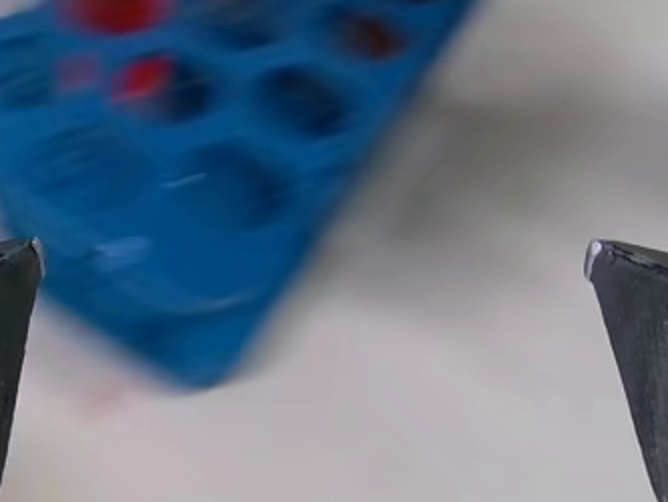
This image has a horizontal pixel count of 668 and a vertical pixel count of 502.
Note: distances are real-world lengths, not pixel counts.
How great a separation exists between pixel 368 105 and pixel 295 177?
0.112 feet

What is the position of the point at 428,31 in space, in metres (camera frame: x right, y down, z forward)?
(0.028, -0.065, 0.235)

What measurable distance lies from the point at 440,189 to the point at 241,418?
102 millimetres

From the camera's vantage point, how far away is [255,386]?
208 millimetres

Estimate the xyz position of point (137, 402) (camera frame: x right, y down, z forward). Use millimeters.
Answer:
(-50, 38, 199)

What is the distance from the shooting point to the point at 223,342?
0.206 metres

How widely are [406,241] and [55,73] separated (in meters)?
0.113

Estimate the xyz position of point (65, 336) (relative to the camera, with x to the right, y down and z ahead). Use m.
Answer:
(-0.071, 0.023, 0.205)

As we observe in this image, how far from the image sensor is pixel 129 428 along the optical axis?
195mm

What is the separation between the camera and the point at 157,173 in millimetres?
187

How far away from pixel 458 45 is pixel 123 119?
0.149 metres

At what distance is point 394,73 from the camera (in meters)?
0.222

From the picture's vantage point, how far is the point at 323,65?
217mm

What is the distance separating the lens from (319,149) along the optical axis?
0.657 feet

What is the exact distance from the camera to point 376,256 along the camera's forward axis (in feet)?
0.783

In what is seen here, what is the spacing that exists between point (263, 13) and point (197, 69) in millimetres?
32

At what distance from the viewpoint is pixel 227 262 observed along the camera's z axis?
176 mm
